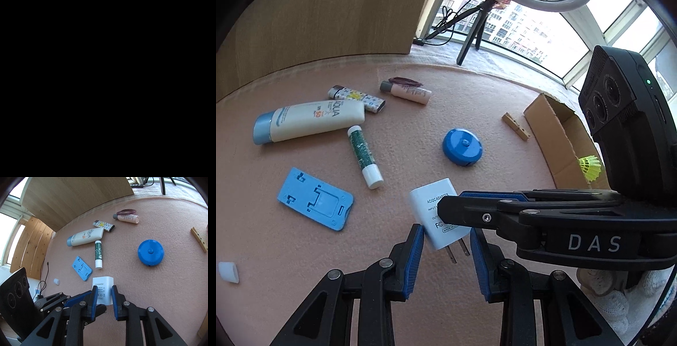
Please tell me the depth of the blue phone stand near 82,270 as seen from the camera. Report lengths in cm.
Approximately 20.5 centimetres
Measure how far the sunscreen tube near 85,238 and the round blue tape measure near 150,252 are from each other. Report lengths in cm.
Approximately 16.0 centimetres
Determine the additional camera distance of the patterned lighter near 104,225 over the pink felt table cover near 156,294. Report lengths in cm.
Approximately 8.5 centimetres
Tell me: the point at 117,221 or the point at 111,200, which is nearer the camera?
The point at 117,221
Does the small pink bottle near 127,218 or the sunscreen tube near 85,238 sit farther from the camera?
The sunscreen tube
